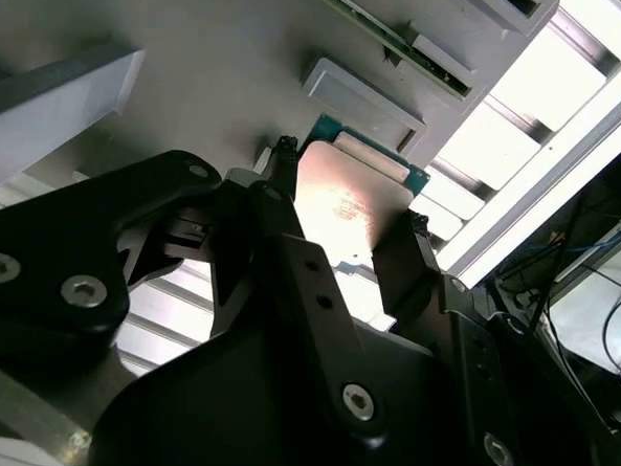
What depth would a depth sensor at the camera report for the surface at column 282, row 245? 8.8cm
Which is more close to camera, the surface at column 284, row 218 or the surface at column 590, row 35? the surface at column 284, row 218
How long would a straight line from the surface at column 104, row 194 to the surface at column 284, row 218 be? 4.0cm
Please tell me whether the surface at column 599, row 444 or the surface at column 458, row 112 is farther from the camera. the surface at column 458, row 112
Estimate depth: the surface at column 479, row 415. 7.1cm
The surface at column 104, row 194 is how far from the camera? 8.5cm
